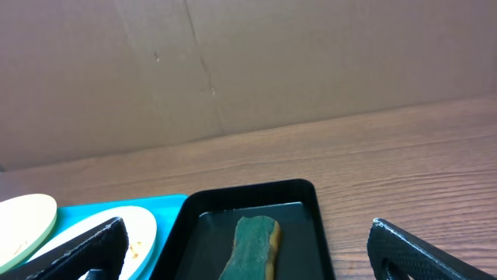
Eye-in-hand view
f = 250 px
Considering only straight-line distance, is the white plate located at (138, 218) within 0.8 meters of the gripper's fingertips?
Yes
The sponge stays where it is. Does the white plate located at (138, 218) need to be moved left or right to reach it?
right
To back off from the tray located at (197, 249), should the gripper slide right or left?
right
Depth from the camera, the sponge as reference: is the white plate located at (138, 218) closer or farther?
farther
